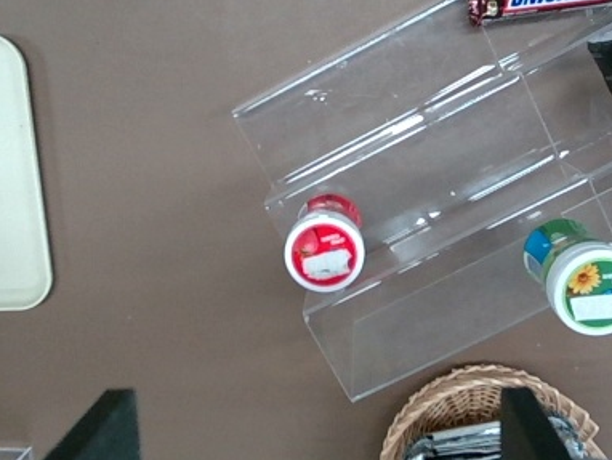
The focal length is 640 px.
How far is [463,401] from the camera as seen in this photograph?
2.051ft

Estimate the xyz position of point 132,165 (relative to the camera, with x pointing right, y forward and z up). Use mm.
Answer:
(-158, 594, 59)

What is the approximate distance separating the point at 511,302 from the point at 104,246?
373mm

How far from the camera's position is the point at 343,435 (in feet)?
2.12

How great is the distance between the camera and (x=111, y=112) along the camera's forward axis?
583 mm

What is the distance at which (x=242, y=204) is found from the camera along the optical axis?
59.4 centimetres

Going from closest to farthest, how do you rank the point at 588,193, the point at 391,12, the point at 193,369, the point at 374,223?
the point at 588,193, the point at 391,12, the point at 374,223, the point at 193,369

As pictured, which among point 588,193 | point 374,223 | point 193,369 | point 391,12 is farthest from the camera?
point 193,369

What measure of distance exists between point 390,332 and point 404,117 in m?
0.19

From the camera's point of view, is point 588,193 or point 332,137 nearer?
point 588,193

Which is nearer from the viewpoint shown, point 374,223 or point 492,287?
point 492,287

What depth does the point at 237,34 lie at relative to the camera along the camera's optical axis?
1.817ft

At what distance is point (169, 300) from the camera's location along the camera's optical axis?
24.68 inches

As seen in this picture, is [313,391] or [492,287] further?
[313,391]

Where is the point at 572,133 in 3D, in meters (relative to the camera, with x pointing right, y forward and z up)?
(0.240, 0.549, 0.086)

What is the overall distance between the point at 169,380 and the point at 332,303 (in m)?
0.22

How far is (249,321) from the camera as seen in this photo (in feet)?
2.05

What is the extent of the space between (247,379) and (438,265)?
0.22 metres

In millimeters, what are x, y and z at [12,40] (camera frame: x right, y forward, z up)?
(-256, 574, 167)

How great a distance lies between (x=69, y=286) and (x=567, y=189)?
1.502 feet

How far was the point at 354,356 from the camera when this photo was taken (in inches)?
20.71

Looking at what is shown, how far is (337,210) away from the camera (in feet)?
1.42

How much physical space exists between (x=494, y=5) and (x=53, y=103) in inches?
15.54
